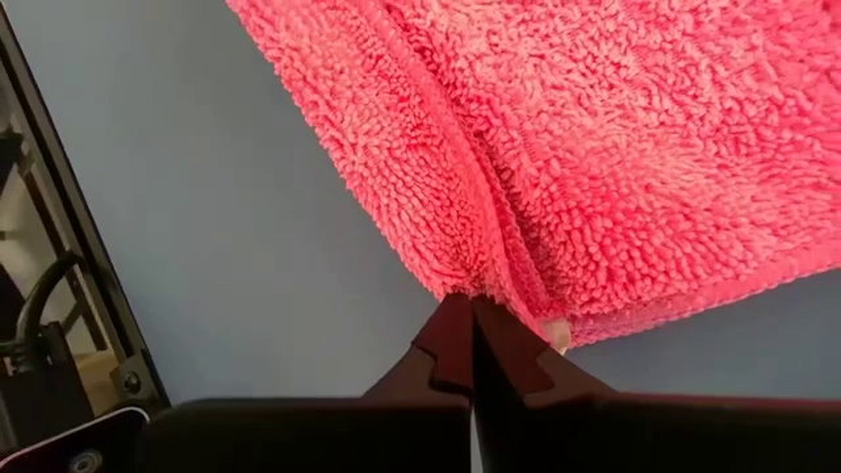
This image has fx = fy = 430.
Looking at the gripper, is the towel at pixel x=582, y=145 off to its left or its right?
Right
